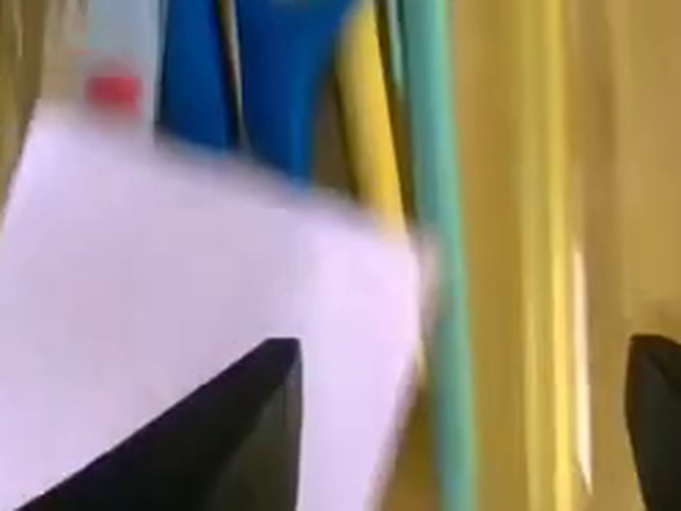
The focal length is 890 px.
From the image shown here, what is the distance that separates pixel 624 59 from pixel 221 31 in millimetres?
88

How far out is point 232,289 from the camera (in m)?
0.143

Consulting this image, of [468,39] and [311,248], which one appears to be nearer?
[311,248]

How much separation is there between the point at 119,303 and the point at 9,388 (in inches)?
0.83

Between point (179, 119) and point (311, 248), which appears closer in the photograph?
point (311, 248)

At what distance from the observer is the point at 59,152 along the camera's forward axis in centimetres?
14.0

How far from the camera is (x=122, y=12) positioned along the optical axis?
6.34 inches

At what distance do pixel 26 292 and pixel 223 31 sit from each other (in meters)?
0.064

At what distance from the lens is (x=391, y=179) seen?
17.7 centimetres

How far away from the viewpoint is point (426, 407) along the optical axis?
0.185 metres

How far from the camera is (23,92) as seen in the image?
0.181 metres

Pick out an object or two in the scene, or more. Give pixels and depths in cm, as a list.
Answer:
- yellow pencil (361,72): 17.5 cm
- teal pen (437,196): 18.0 cm

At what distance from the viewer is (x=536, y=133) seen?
18.8 centimetres

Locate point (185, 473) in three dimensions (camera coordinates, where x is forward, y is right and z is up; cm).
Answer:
(7.0, -1.2, -1.7)

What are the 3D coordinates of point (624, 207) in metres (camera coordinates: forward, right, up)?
(0.189, 0.062, 0.011)

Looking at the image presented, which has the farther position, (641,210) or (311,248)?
(641,210)

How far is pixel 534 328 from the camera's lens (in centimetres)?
18.7

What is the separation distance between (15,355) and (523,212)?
10.4 cm
